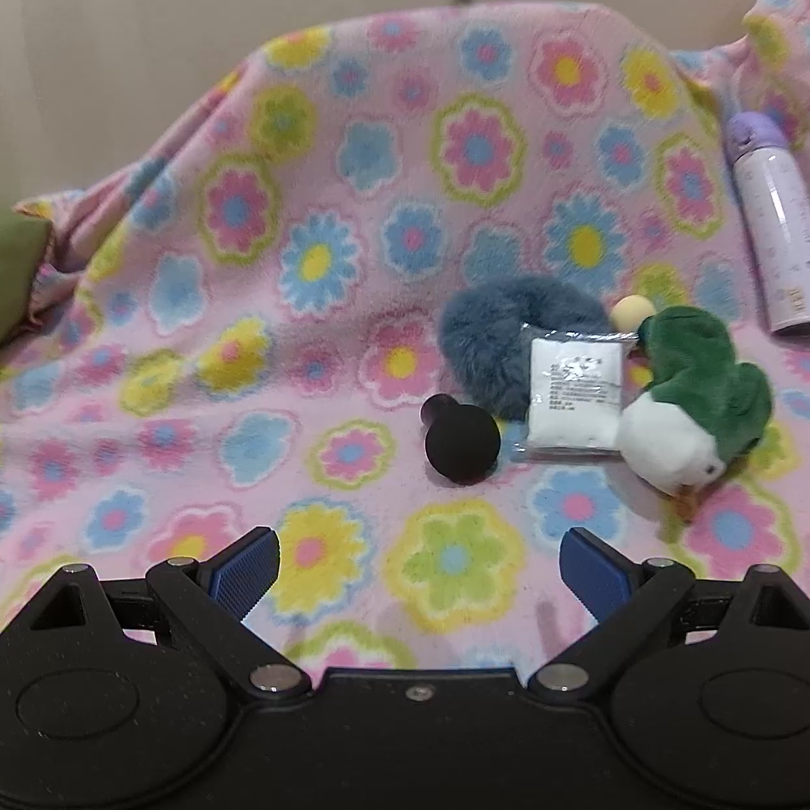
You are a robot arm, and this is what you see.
The side of the image the green plush must move toward to reach the black sponge puff is the left.
Given the location of the black sponge puff near (461, 443), the move that brings the sealed white packet near (577, 394) there in camera terms is 58 millimetres left, 24 millimetres down and 6 millimetres forward.
